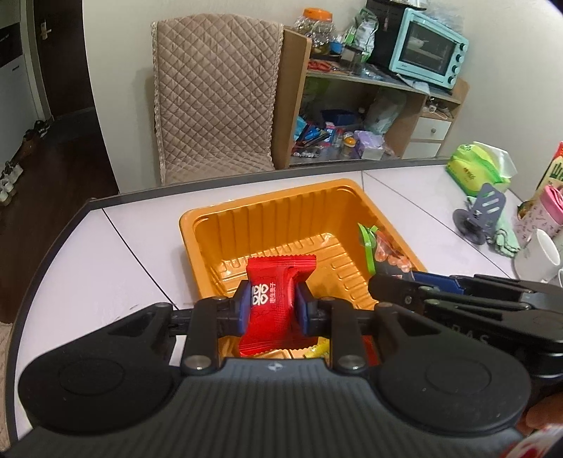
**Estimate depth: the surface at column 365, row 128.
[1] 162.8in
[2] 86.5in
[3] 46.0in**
[3]

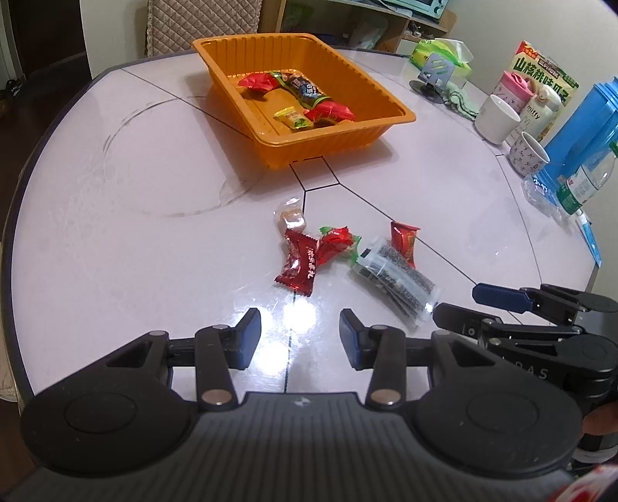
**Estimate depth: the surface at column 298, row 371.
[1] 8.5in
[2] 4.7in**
[1]

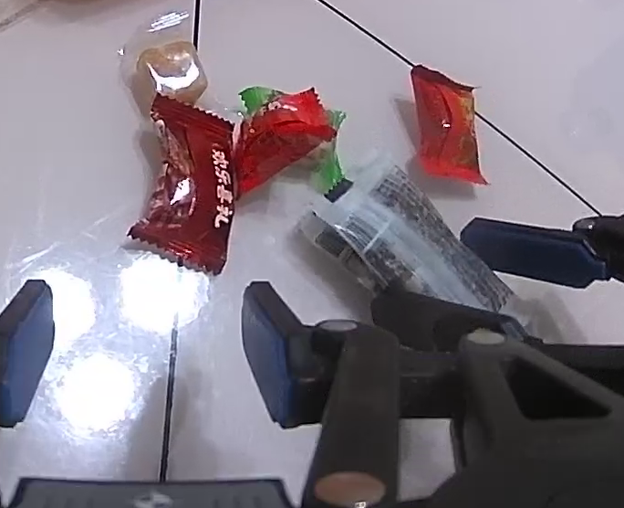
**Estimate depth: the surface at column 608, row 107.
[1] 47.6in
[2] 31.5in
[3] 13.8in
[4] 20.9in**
[3]

